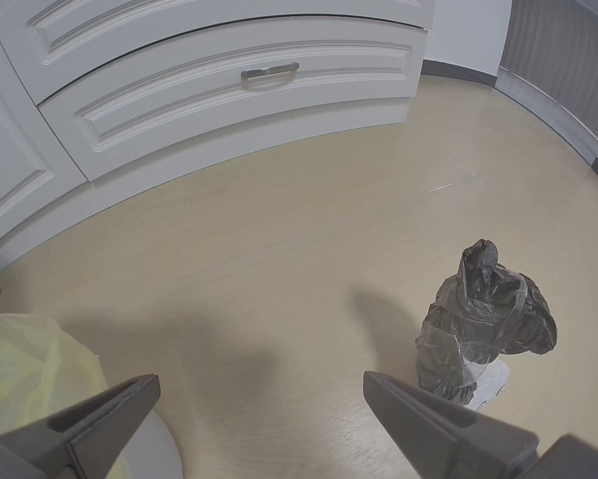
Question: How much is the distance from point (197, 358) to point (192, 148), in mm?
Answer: 388

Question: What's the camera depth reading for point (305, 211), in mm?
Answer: 371

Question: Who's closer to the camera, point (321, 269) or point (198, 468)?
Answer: point (198, 468)

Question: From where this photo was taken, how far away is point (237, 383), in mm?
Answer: 211

